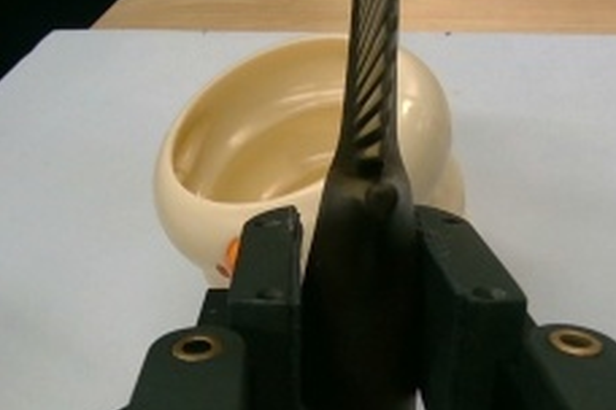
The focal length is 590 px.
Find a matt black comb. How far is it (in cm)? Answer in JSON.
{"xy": [363, 298], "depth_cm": 8.7}
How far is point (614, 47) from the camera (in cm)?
29.9
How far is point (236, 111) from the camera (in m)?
0.228
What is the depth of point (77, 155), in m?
0.409
